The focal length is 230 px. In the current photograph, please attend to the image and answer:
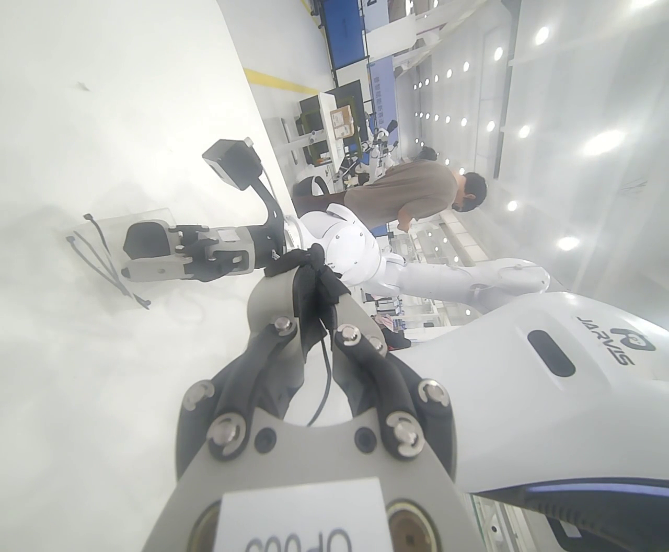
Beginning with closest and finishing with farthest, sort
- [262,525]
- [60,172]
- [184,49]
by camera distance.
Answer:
1. [262,525]
2. [60,172]
3. [184,49]

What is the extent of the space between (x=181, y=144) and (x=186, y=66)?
160 millimetres

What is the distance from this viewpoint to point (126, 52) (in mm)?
313

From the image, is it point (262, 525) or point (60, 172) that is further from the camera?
point (60, 172)

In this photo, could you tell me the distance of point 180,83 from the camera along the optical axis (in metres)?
0.396

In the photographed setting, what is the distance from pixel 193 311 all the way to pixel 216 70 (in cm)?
50.7

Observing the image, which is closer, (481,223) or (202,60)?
(202,60)

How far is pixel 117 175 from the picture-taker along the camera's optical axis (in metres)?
0.281

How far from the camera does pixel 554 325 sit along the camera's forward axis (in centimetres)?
32.1

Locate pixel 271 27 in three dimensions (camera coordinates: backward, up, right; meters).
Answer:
(-2.581, 2.726, -0.557)

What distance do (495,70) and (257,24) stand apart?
504.5 centimetres

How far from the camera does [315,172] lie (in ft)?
10.515

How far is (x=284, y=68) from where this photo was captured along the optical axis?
277.6cm

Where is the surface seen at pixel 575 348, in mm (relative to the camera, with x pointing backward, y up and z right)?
(-288, -92, 314)

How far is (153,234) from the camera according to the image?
0.247 meters

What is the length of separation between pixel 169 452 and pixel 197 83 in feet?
1.956

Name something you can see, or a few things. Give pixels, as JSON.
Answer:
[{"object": "black cloth", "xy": [313, 292]}]

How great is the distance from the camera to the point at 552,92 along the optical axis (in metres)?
3.804
